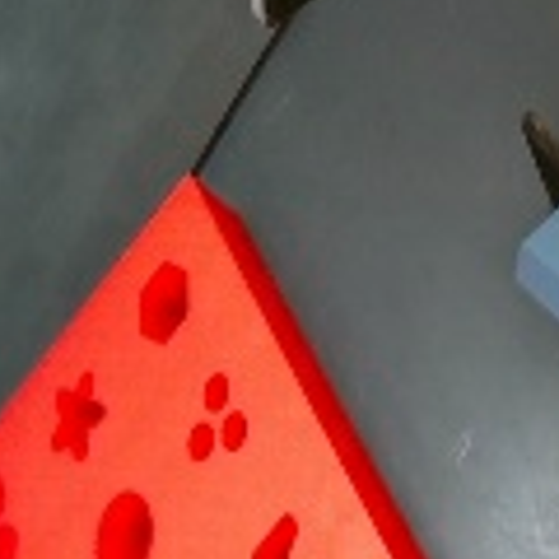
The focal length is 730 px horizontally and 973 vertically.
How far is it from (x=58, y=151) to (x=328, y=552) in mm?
266

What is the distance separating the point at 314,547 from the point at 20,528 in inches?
7.38

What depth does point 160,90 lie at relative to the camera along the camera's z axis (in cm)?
48.1

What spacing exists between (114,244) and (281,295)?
0.124 m

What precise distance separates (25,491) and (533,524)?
28.2 cm

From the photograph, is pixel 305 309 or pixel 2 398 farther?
pixel 2 398

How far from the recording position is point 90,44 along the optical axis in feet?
1.546

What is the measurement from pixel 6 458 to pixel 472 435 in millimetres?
271

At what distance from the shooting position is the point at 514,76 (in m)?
0.393

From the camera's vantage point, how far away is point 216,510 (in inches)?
14.48

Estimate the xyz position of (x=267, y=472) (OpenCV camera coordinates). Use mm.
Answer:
(-5, 70, 358)

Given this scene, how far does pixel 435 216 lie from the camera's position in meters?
0.398

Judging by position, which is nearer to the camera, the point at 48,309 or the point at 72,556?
the point at 72,556

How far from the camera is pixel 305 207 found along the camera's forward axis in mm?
447

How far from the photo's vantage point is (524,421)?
0.347 m

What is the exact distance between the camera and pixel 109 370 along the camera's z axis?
0.427m

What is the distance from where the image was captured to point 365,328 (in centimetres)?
40.5

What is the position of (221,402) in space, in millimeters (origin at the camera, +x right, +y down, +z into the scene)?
(-29, 49, 396)

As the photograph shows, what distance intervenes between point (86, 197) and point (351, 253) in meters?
0.178

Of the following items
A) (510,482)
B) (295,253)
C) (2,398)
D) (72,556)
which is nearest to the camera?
(510,482)

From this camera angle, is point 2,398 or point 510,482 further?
point 2,398

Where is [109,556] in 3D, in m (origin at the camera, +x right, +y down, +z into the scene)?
(-0.089, 0.111, 0.405)

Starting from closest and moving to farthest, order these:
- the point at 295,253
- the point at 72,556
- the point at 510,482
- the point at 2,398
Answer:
the point at 510,482 → the point at 72,556 → the point at 295,253 → the point at 2,398
